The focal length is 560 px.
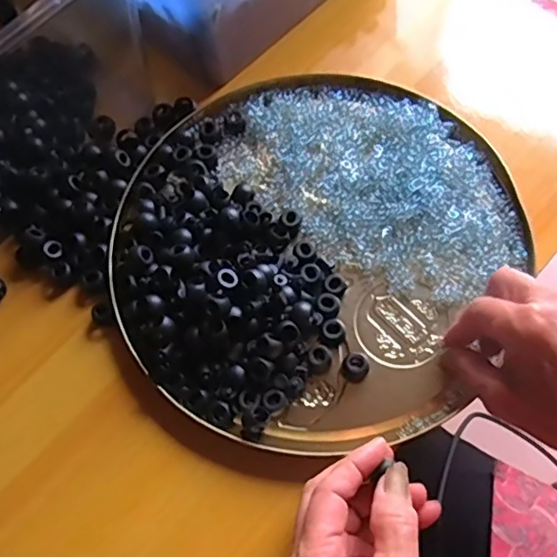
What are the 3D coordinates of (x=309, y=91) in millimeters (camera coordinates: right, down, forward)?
(25, -152, 469)

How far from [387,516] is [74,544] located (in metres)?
0.201

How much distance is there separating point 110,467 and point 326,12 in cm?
45.6

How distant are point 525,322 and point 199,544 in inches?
9.33

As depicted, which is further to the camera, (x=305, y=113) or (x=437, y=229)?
(x=305, y=113)

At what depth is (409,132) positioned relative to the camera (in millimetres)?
435

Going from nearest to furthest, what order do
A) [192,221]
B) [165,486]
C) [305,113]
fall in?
[165,486] → [192,221] → [305,113]

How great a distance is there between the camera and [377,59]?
2.082 ft

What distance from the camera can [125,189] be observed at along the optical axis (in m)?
0.435

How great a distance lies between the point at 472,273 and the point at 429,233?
4.2cm

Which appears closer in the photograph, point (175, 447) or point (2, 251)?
point (175, 447)

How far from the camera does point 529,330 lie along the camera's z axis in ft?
0.950

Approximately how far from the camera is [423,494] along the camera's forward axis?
1.038 feet

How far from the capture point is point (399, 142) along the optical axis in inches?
17.03

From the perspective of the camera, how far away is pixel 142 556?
348 millimetres

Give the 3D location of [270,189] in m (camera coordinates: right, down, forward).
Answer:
(-0.006, -0.068, 0.435)

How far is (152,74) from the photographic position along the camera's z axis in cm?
49.4

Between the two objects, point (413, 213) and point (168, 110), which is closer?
point (413, 213)

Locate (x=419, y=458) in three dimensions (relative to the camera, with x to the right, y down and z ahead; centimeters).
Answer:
(12.0, 15.3, 46.8)

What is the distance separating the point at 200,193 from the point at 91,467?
0.200 m

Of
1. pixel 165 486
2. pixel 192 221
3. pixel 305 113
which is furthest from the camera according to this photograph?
pixel 305 113

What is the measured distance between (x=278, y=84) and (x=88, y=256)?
21.0cm

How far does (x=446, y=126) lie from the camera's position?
43.6cm
